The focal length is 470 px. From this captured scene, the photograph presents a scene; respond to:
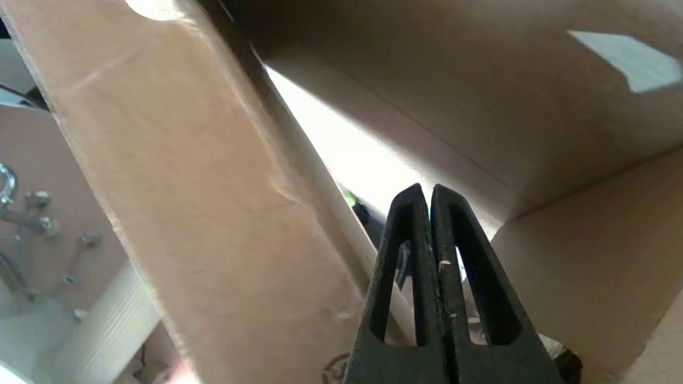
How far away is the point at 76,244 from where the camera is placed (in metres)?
1.597

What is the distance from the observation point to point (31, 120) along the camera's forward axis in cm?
163.0

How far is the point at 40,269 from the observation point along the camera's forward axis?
1.591 m

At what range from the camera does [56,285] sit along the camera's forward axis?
5.189 ft

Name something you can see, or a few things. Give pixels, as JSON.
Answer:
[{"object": "cardboard", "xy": [175, 192]}]

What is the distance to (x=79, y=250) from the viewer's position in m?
1.595
